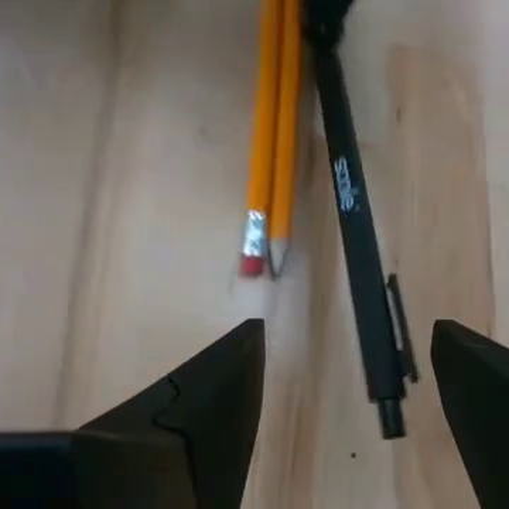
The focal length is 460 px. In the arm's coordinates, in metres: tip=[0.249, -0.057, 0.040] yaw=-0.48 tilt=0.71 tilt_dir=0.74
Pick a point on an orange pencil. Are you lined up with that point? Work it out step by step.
Orange pencil: pixel (267, 135)
Spot straight below the gripper: (299, 354)
Offset right in the picture ≈ -0.016 m
Offset up in the picture ≈ 0.075 m
Picture right, in the arm's axes = (cos(yaw), sin(yaw)) = (cos(-0.48), sin(-0.48)) = (0.887, -0.462)
Picture up, in the arm's axes = (-sin(yaw), cos(yaw)) = (0.462, 0.887)
Move = offset right * picture right + offset up * picture up = -0.016 * (0.887, -0.462) + 0.075 * (0.462, 0.887) = (0.020, 0.074) m
Target = tip + move = (0.249, -0.057) + (0.020, 0.074) = (0.269, 0.017) m
Length of the move = sqrt(0.020^2 + 0.074^2) = 0.077 m
Lined up (within 0.02 m)? 0.077 >= 0.02, so no
